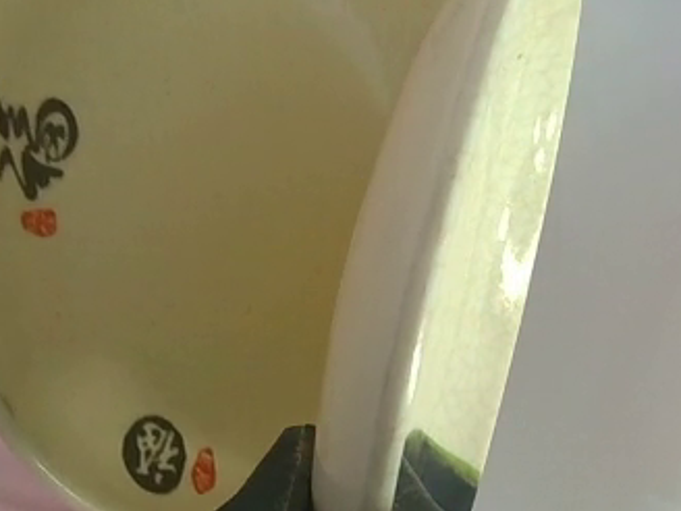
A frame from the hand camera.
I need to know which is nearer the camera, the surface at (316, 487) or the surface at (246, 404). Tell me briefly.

Looks like the surface at (316, 487).

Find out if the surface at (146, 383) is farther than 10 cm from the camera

yes

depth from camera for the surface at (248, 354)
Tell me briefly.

That's 18.3 cm.

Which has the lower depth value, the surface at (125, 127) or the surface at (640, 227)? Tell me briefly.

The surface at (125, 127).

